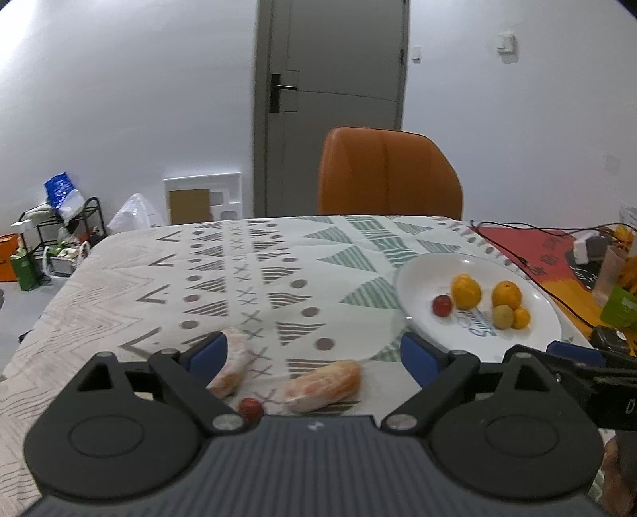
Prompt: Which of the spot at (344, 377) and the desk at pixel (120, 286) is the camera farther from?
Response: desk at pixel (120, 286)

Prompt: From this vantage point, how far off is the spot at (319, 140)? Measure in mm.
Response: 1586

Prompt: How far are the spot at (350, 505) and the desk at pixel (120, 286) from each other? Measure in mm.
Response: 383

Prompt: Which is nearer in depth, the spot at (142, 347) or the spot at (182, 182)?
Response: spot at (142, 347)

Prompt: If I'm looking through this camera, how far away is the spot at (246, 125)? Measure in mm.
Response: 1460

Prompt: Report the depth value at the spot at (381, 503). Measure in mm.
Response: 37

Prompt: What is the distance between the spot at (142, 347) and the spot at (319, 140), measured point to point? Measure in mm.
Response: 1574

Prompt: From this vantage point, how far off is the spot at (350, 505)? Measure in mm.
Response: 37

